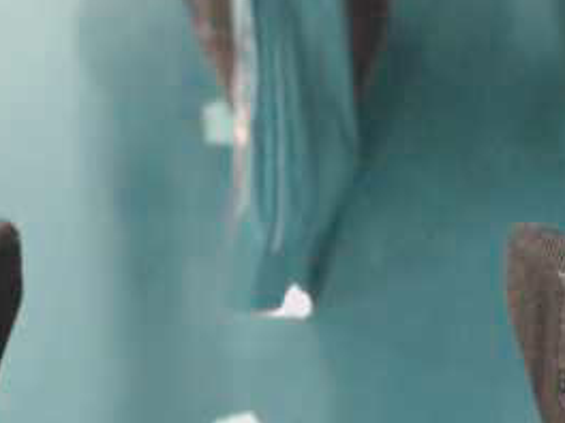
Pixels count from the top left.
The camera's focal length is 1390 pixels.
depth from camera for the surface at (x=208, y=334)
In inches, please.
Approx. 15.0 in.
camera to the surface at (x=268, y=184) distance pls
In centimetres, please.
Approx. 23.4 cm.
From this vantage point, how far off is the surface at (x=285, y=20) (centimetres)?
Approx. 25.9 cm.
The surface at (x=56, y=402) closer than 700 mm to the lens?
Yep.
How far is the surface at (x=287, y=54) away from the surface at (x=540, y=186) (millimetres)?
Approx. 161 mm.
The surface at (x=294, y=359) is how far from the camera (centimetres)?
Approx. 38.1 cm.
